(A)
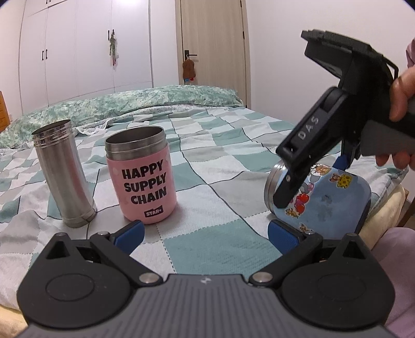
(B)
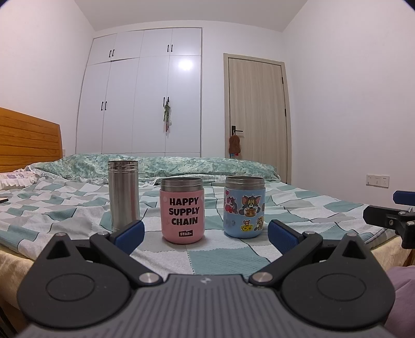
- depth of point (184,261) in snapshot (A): 7 inches
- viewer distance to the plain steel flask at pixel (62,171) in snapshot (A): 8 inches
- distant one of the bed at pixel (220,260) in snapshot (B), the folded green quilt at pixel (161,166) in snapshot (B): the folded green quilt
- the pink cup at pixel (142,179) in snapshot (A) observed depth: 8 inches
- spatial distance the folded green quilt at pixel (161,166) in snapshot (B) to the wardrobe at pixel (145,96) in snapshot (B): 59 inches
